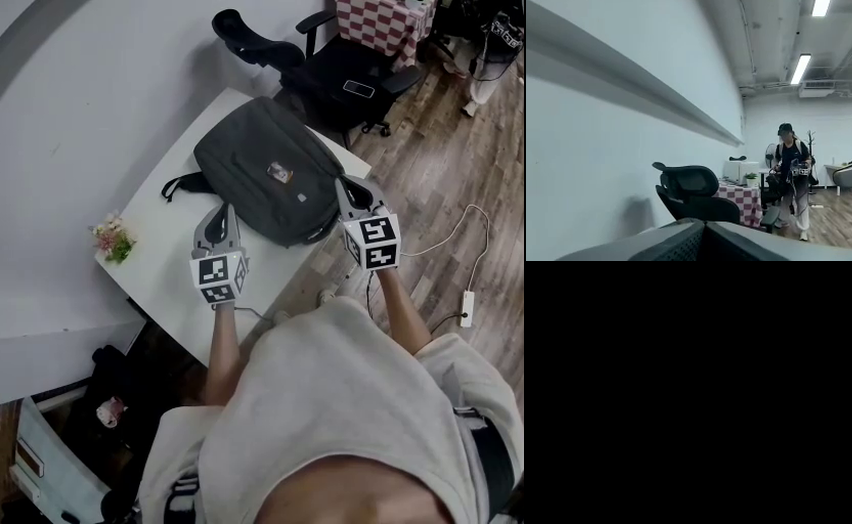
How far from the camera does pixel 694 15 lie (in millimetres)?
1389

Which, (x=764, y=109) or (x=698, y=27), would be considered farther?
(x=764, y=109)

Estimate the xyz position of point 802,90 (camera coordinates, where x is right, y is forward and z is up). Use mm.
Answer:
(3167, 3669, 1219)

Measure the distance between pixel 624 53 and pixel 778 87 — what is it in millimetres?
4559

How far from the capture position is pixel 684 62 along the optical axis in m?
1.114

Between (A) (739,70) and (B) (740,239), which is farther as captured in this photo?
(A) (739,70)

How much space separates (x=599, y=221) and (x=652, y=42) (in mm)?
903

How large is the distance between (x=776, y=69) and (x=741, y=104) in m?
1.352

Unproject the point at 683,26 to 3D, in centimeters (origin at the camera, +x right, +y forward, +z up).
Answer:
(-5.7, 113.5, 84.2)

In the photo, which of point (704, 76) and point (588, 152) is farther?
point (704, 76)

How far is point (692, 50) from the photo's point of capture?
1275 millimetres

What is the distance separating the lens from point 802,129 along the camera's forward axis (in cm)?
380.2

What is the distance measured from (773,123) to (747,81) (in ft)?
4.967

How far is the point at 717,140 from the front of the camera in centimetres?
231.2

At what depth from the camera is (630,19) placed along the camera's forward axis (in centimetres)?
62.2

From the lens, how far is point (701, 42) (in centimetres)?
151.1

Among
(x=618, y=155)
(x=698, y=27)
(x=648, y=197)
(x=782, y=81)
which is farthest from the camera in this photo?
(x=782, y=81)

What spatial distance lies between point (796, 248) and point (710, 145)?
6.440 feet

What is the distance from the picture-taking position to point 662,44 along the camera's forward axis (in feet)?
2.833

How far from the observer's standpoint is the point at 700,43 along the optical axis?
4.897ft

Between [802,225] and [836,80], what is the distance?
397.8 centimetres

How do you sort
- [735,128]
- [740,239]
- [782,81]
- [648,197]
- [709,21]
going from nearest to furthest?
1. [740,239]
2. [648,197]
3. [709,21]
4. [735,128]
5. [782,81]

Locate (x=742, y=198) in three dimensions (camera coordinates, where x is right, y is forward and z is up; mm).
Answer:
(555, 1445, -717)
